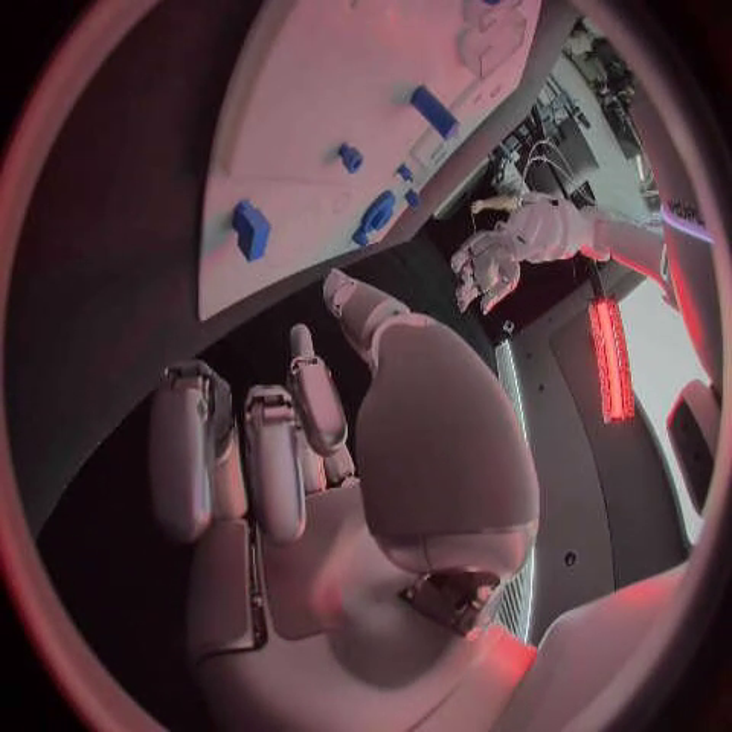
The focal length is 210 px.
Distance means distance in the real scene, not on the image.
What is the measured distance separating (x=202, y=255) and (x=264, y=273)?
8.5 cm

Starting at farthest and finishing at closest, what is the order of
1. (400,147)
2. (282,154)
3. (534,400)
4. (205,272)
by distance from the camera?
(534,400), (400,147), (205,272), (282,154)

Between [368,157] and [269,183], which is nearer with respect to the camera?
[269,183]

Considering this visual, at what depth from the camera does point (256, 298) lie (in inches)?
8.90

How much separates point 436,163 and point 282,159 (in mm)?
293

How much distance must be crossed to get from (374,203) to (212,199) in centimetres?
21.7

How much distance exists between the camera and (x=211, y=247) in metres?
0.106

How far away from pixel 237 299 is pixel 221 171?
0.119 metres

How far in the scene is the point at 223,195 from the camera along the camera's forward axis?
0.282 ft

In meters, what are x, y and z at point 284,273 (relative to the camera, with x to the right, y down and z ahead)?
(-0.088, -0.086, 0.221)

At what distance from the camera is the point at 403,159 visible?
0.202 metres

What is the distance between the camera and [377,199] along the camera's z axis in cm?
24.4

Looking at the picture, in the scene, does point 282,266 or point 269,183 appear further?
point 282,266

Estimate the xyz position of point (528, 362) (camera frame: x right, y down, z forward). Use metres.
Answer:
(2.050, -0.038, 2.029)

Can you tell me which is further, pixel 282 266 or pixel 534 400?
pixel 534 400

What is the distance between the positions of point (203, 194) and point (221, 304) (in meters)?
0.097

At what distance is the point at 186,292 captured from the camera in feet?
0.387

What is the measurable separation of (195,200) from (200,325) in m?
0.112

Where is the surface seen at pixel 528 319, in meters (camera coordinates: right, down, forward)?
(2.423, -0.540, 2.369)

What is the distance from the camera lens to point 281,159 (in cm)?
8.5

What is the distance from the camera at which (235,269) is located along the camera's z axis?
0.476 ft

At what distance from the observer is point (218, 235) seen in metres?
0.105

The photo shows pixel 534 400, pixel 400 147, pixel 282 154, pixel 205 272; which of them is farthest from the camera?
pixel 534 400
